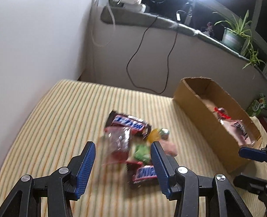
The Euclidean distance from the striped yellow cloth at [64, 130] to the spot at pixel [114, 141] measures 9.2 centimeters.
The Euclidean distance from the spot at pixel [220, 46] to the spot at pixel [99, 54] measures 60.3 centimeters.
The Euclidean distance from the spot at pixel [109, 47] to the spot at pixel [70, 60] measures 20.6 centimeters.
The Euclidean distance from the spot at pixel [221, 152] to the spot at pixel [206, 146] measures 4.1 centimeters.
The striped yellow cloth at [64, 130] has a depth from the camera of 20.5 centimeters.
